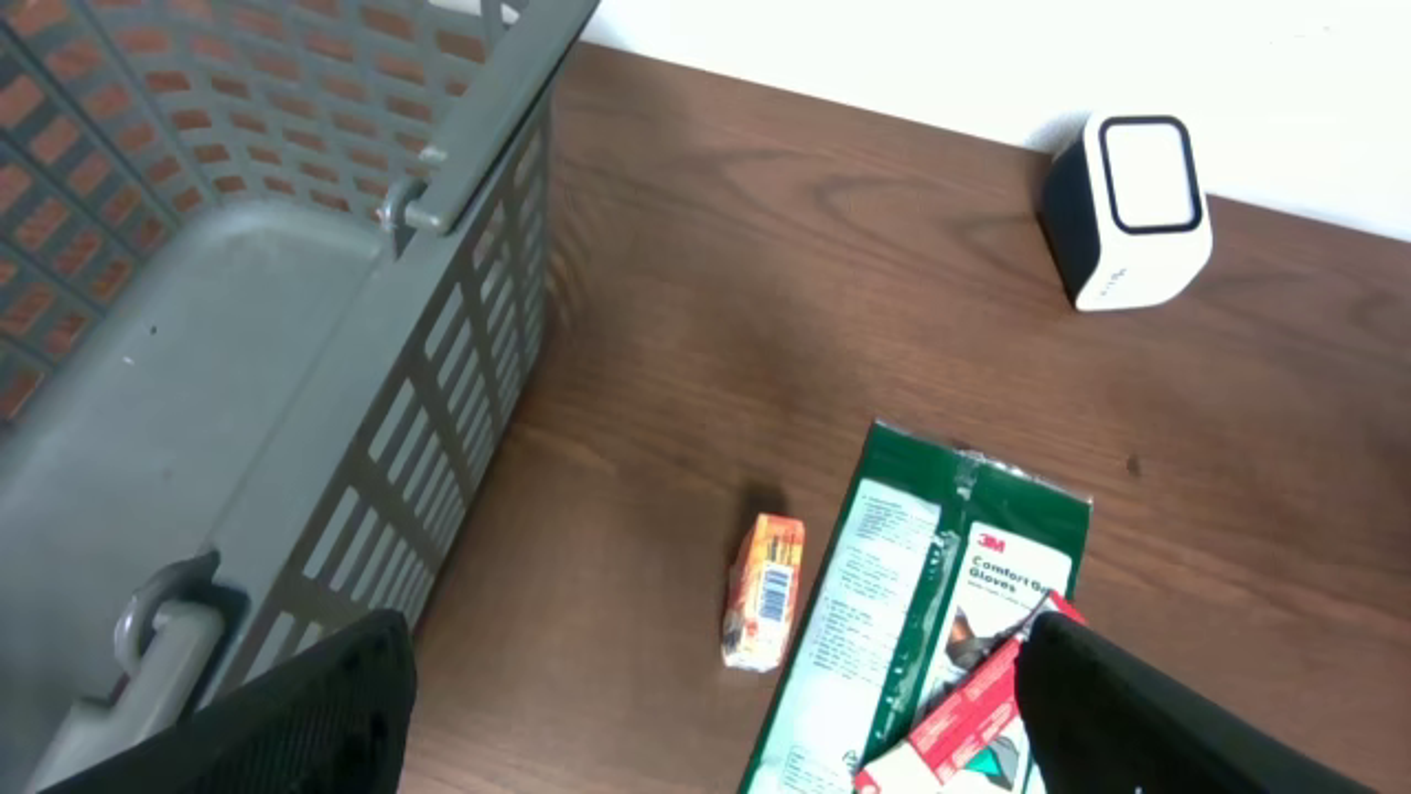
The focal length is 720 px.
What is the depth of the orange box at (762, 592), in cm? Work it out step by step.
True span ~ 7.8 cm
Edge pixels: (751, 670), (774, 517)
Span in the image = sqrt((774 - 751)**2 + (670 - 517)**2) = 155 px
Depth = focal length * true span / span in the image = 720 * 7.8 / 155 = 36.2 cm
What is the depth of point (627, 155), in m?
0.542
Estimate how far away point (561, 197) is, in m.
0.517
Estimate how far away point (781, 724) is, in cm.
37.7
